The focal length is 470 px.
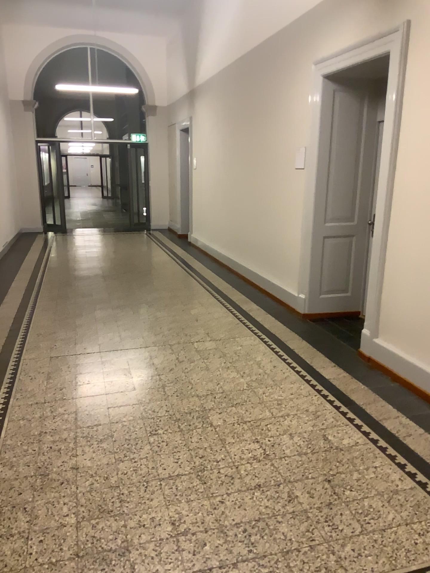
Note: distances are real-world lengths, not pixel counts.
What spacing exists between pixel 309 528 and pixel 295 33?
4.60 meters

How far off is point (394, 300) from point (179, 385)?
5.66ft

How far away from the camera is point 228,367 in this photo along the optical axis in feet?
12.2

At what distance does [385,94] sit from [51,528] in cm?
359

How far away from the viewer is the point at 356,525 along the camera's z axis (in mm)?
2064

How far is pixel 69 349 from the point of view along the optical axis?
4.02 metres

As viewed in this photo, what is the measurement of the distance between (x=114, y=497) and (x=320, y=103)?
378 cm

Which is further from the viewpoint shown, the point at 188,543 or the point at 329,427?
the point at 329,427

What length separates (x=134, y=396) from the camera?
10.6 ft

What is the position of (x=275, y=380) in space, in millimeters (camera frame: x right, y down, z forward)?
(452, 739, 3488)

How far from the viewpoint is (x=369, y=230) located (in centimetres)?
493

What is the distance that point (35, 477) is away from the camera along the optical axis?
2377 millimetres

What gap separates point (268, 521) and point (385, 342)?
1.98 metres

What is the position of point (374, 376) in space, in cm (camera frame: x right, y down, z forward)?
(119, 72, 354)

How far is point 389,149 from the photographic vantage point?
3.51 meters

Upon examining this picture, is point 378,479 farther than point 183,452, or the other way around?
point 183,452

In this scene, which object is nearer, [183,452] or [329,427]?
[183,452]

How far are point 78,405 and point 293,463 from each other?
4.72 ft

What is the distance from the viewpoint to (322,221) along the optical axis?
15.5 ft

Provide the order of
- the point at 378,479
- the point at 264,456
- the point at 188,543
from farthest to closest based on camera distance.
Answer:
the point at 264,456 > the point at 378,479 > the point at 188,543

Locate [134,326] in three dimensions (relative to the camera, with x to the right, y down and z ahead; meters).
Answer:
(-0.77, 0.45, 4.59)

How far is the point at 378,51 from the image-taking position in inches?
141

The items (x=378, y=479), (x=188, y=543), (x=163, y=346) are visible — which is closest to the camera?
(x=188, y=543)
